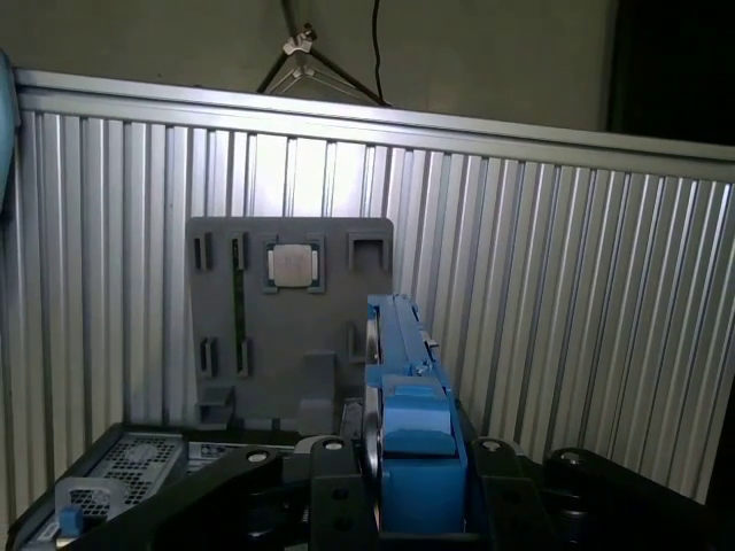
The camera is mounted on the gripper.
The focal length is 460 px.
spatial distance the surface at (x=360, y=509) to the small chip at pixel (x=289, y=265): 374 millimeters
the slatted table at pixel (x=552, y=287) z-depth: 498 millimeters
camera range to the small chip at pixel (x=289, y=265): 448 millimeters
